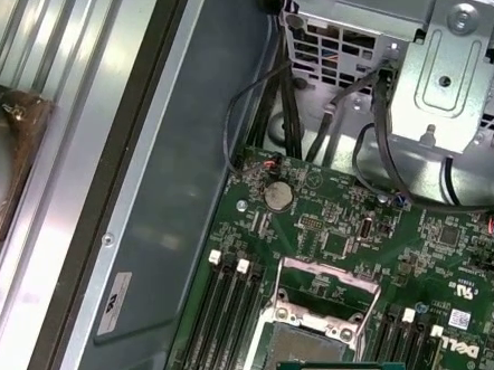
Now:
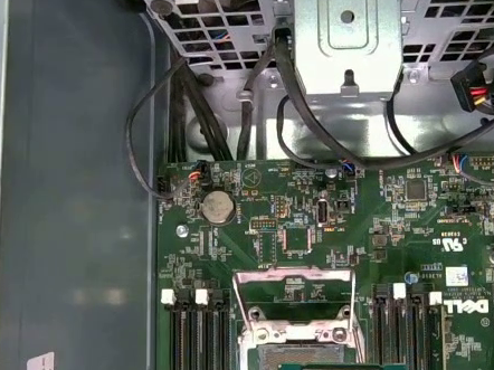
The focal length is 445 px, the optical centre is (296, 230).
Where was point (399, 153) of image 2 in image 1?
[444, 200]
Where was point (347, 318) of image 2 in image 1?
[357, 323]
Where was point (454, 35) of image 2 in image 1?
out of view
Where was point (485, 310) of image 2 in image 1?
[474, 355]
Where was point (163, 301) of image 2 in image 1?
[209, 259]
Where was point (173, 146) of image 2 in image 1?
[254, 131]
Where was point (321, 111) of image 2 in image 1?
[392, 144]
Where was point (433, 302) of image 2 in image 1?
[433, 334]
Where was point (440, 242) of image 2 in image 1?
[455, 286]
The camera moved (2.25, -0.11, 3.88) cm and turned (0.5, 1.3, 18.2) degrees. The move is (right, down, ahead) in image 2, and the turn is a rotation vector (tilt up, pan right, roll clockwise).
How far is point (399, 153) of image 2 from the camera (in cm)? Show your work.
In image 1: (444, 200)
Lens distortion: small
Without the rotation = (444, 200) rotated by (-0.5, -1.3, -18.2) degrees = (417, 161)
Parallax in x = 417 - 399 = 18 px
Pixels from centre = 417 - 296 = 121 px
Depth = (focal length * move right - pixels from centre * move ahead) / parallax = (445 * 2.25 - 121 * 3.88) / 18 = (1001.25 - 469.48) / 18 = 531.77 / 18 = 29.5 cm
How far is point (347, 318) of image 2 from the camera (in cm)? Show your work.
In image 1: (357, 323)
Lens distortion: small
Without the rotation = (357, 323) rotated by (-0.5, -1.3, -18.2) degrees = (374, 305)
Parallax in x = 374 - 347 = 27 px
Pixels from centre = 374 - 296 = 78 px
Depth = (focal length * move right - pixels from centre * move ahead) / parallax = (445 * 2.25 - 78 * 3.88) / 27 = (1001.25 - 302.64) / 27 = 698.61 / 27 = 25.9 cm
